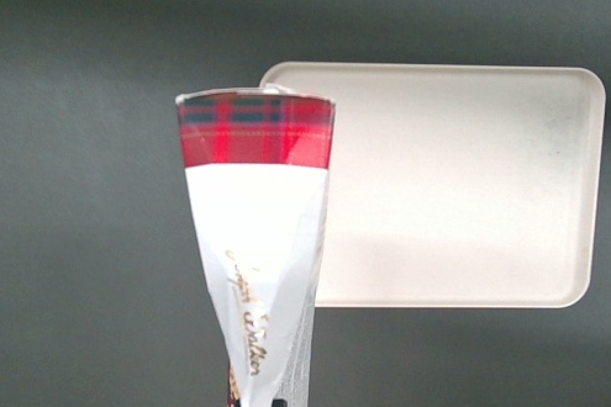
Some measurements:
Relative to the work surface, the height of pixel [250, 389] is 42 centimetres.
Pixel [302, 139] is 41 centimetres above the work surface.
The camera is 54 centimetres above the work surface.
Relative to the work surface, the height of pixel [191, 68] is 0 centimetres.
